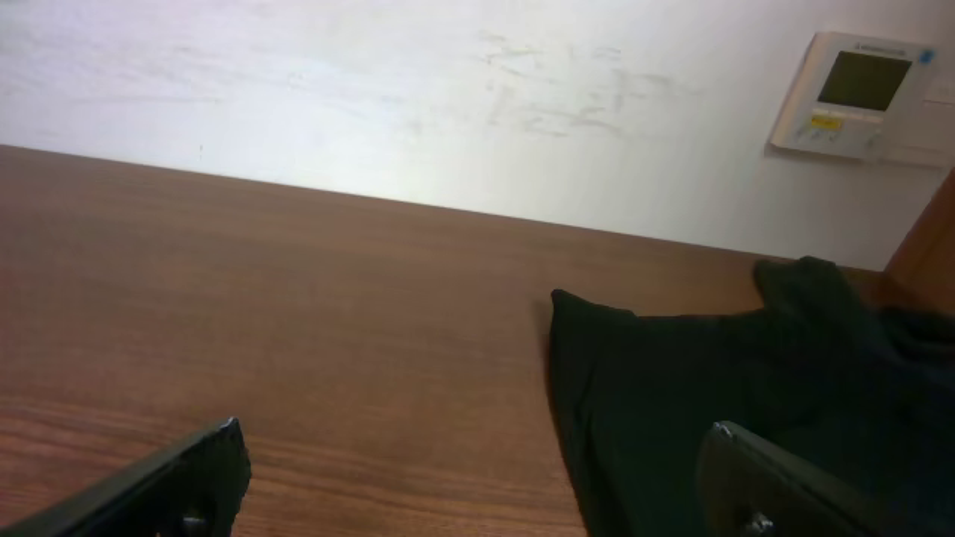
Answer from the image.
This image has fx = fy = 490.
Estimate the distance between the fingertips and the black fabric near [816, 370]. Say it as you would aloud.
Forty-five centimetres.
